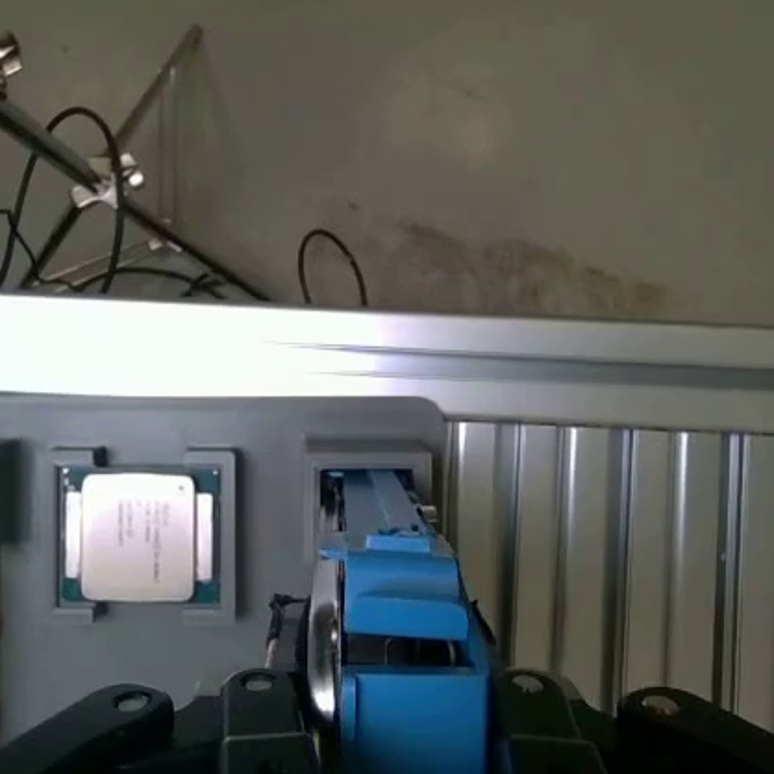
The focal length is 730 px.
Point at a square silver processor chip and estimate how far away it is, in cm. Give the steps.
Position in the image: (139, 539)
Edges: (137, 473), (137, 600)
Apparent span = 600 - 473 = 127 px
Real span ~ 4.2 cm
Depth = focal length * real span / apparent span = 730 * 4.2 / 127 = 24.1 cm
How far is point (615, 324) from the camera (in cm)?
26.0
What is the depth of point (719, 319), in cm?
109.1
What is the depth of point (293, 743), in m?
0.081
